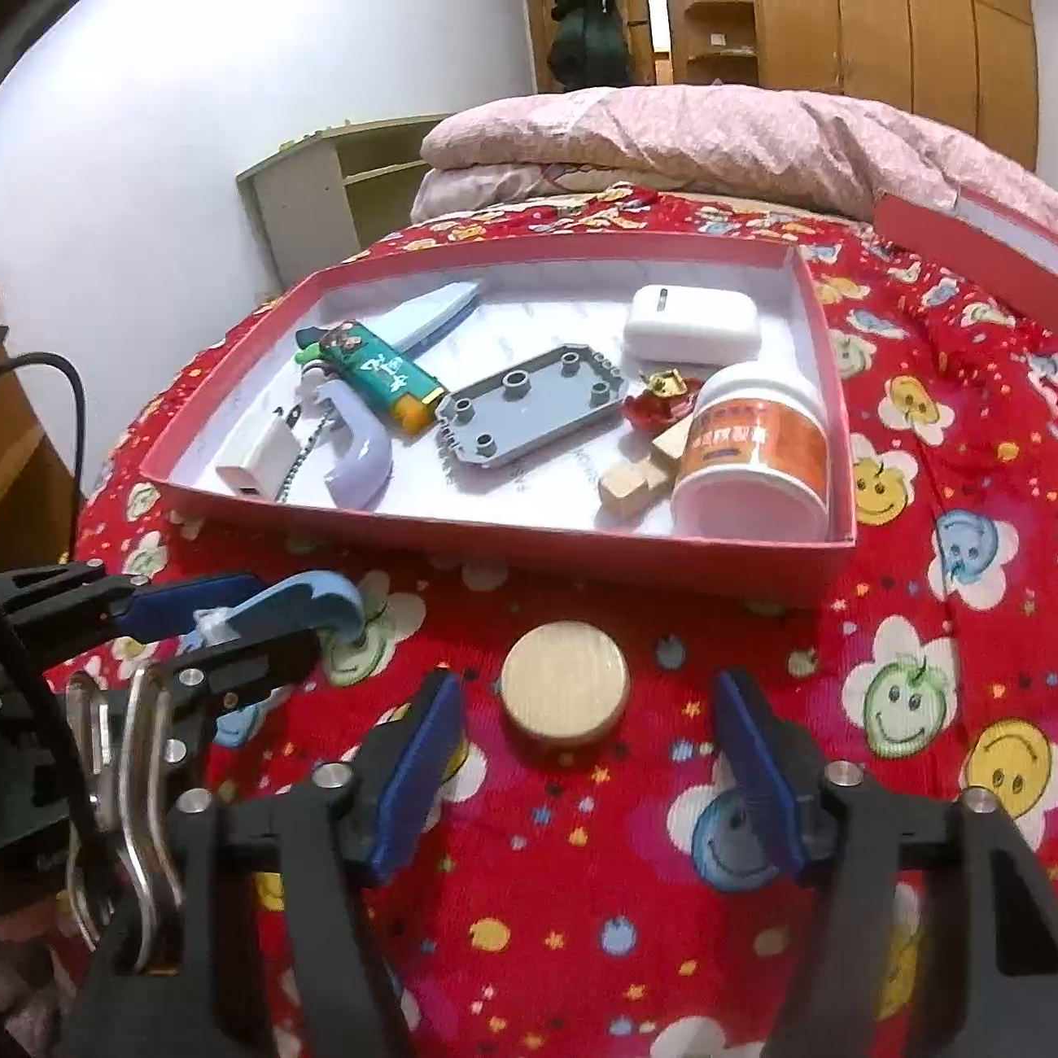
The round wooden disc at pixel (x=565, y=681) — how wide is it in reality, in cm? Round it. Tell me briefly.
3 cm wide.
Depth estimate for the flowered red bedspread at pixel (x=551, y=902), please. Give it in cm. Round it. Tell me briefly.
Roughly 10 cm.
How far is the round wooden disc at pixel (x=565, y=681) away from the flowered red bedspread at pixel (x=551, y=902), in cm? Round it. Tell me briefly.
That's roughly 5 cm.
